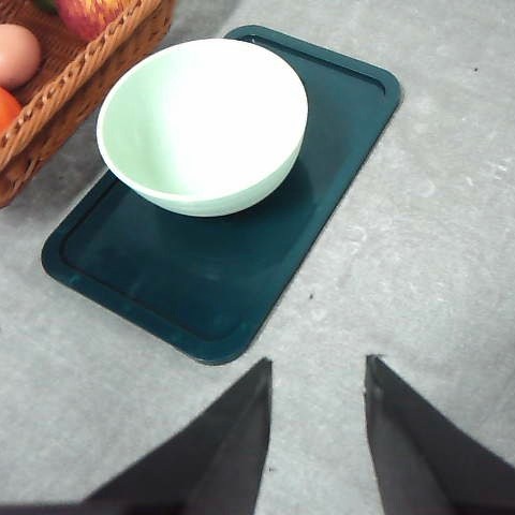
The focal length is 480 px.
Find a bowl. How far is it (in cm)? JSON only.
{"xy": [202, 123], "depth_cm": 35.8}
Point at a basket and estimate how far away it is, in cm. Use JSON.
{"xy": [75, 77], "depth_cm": 32.8}
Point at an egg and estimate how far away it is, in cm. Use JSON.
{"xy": [3, 54], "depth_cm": 36.6}
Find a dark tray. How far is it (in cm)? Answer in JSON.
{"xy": [199, 281], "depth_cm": 32.3}
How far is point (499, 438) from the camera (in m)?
0.28
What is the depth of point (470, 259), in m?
0.33
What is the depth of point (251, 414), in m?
0.10
